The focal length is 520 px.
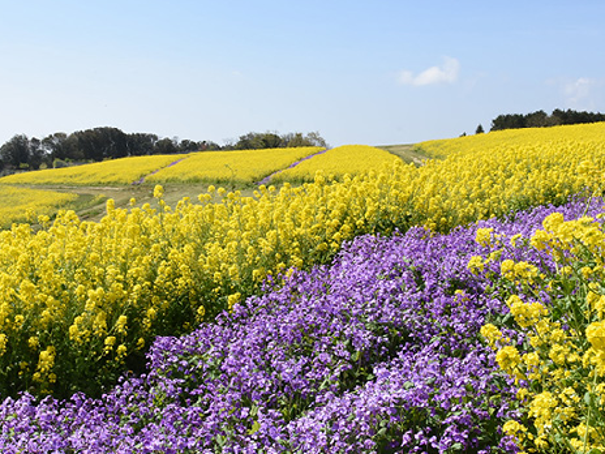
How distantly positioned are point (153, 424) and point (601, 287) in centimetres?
345

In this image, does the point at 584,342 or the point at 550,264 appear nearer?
the point at 584,342

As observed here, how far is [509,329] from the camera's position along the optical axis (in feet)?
15.4

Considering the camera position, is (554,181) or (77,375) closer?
(77,375)

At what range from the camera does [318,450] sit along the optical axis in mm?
3181

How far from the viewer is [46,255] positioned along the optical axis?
313 inches

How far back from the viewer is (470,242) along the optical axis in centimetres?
743

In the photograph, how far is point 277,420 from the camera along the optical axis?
3.77 meters

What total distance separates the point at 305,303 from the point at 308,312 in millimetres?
229

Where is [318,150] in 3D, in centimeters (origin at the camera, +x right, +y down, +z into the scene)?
(135, -641, 4369)

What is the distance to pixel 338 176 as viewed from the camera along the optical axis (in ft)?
78.5

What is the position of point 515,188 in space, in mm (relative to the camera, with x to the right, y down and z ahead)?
(4951, -891, 12229)

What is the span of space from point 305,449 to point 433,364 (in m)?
1.34

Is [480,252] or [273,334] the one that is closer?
[273,334]

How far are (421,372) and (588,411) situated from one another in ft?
3.85

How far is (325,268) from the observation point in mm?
7756

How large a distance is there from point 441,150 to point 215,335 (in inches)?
1479

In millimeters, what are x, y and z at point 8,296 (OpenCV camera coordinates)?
(-3520, 836, 6055)

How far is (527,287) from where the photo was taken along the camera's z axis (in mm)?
4352

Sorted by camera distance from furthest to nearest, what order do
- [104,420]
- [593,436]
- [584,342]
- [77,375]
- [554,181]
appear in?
[554,181]
[77,375]
[104,420]
[584,342]
[593,436]

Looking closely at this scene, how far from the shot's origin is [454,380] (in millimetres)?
3923

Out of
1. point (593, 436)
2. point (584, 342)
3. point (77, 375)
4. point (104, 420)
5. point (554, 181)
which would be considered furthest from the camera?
point (554, 181)

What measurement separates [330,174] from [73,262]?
17077 millimetres
